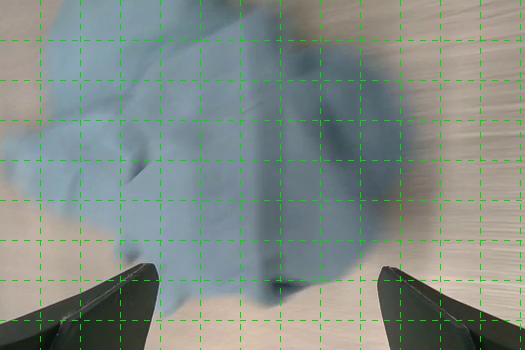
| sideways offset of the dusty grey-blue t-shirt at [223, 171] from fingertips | left: 3.4 centimeters |
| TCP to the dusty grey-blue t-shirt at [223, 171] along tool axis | 13.5 centimeters |
